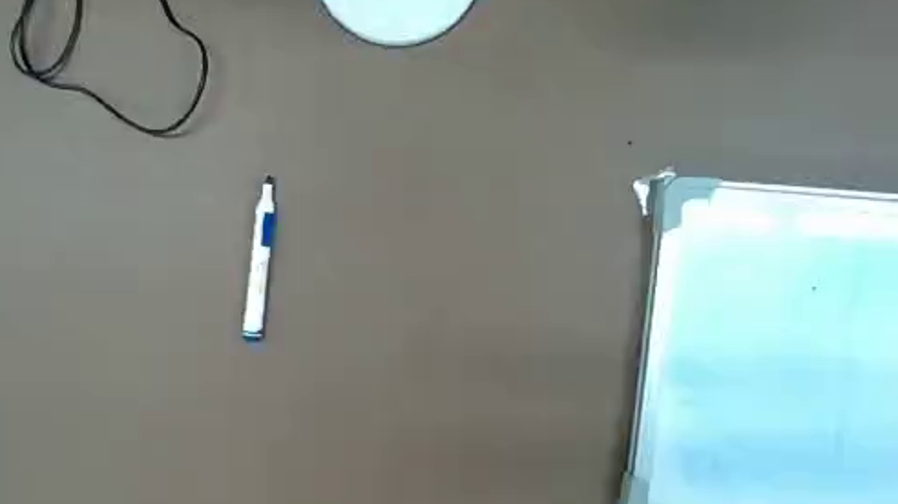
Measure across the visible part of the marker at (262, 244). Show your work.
Actual span ~ 13.6 cm
Edges: (252, 340), (270, 177)
Span in pixels = sqrt((270 - 252)**2 + (340 - 177)**2) = 164 px
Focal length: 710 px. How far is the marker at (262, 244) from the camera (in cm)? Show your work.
Depth = focal length * actual span / span in pixels = 710 * 13.6 / 164 = 58.9 cm
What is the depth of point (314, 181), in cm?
58.6
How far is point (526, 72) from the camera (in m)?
0.574
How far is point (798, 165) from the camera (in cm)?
57.7
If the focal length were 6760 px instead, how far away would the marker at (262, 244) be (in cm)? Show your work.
Depth = focal length * actual span / span in pixels = 6760 * 13.6 / 164 = 560.6 cm
